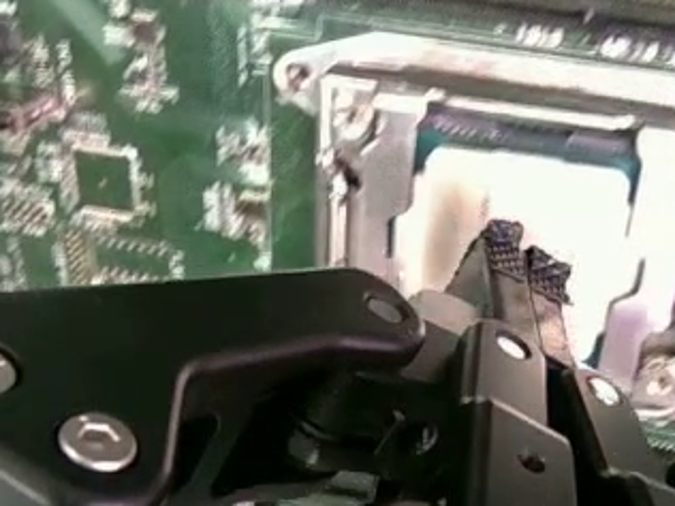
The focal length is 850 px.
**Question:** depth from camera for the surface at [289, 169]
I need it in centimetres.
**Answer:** ~18.2 cm.

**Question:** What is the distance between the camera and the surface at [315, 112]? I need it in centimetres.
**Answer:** ~17.3 cm.

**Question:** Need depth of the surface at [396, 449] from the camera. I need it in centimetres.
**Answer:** ~10.9 cm.

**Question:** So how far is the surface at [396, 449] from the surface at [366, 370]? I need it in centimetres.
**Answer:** ~1.1 cm.

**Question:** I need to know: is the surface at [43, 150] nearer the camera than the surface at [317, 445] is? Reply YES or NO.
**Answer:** NO.

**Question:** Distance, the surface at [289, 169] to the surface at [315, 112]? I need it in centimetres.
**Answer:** ~1.5 cm.

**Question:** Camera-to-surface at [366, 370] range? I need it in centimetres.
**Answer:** ~10.8 cm.

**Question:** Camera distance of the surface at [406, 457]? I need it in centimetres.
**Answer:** ~10.8 cm.

